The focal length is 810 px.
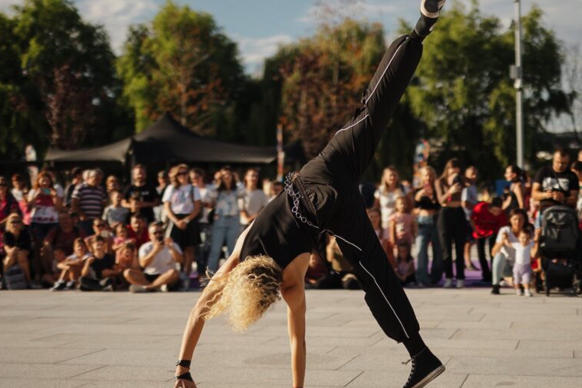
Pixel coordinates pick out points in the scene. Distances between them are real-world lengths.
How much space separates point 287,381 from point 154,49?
48.7 meters

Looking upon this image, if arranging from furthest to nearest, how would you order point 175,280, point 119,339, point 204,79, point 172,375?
point 204,79 → point 175,280 → point 119,339 → point 172,375

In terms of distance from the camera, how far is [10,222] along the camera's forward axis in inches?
520

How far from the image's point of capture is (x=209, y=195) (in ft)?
45.6

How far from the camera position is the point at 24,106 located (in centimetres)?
4650

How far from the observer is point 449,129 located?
47297 mm

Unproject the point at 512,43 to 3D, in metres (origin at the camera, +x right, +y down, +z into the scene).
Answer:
(13.20, -8.96, 47.79)

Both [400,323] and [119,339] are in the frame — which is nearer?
[400,323]

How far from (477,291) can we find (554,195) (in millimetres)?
1753

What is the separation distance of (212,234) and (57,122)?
110ft

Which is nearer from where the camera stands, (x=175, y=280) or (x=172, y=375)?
(x=172, y=375)

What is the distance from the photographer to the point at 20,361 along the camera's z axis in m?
6.46

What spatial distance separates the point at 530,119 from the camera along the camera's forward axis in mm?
46074

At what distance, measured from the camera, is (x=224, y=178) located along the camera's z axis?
13.3 meters

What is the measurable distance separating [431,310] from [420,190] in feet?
11.8

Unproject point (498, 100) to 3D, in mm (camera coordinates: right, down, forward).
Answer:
(12023, -5439, 46419)

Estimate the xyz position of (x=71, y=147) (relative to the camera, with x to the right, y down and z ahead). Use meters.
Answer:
(-12.12, -2.58, 44.73)

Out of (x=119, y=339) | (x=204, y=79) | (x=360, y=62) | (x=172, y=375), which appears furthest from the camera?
(x=204, y=79)

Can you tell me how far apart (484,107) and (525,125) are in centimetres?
364

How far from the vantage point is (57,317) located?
9276 mm

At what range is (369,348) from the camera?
6.75m

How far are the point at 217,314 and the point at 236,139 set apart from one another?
4108cm

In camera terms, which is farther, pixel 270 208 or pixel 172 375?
pixel 172 375
